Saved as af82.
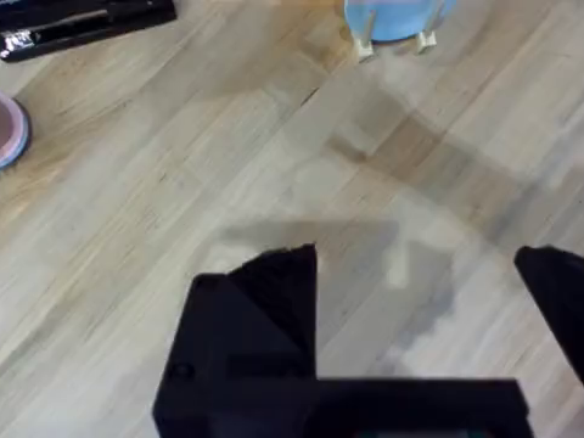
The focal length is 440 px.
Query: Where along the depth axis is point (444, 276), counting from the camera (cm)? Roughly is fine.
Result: ~44 centimetres
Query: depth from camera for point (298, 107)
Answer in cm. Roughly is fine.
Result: ~47 centimetres
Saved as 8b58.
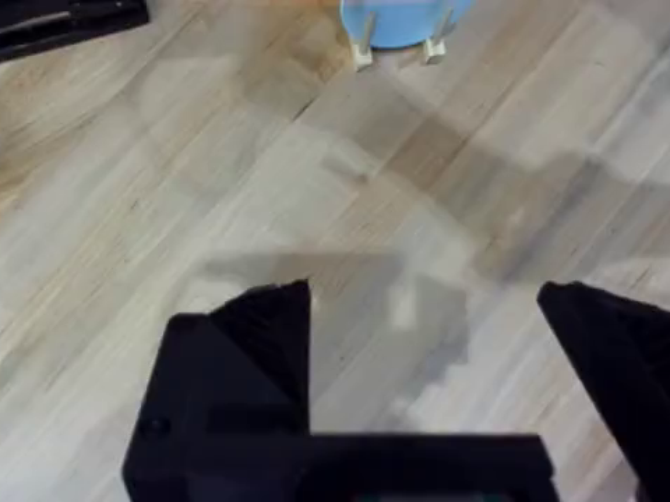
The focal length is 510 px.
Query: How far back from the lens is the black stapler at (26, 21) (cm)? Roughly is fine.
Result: ~43 centimetres
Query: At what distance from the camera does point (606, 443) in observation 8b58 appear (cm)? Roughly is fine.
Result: ~46 centimetres
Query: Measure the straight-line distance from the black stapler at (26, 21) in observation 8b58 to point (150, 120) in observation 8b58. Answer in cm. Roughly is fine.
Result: ~13 centimetres
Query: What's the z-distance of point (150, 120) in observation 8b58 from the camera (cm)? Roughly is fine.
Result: ~46 centimetres
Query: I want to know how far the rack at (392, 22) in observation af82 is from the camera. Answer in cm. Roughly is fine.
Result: ~44 centimetres
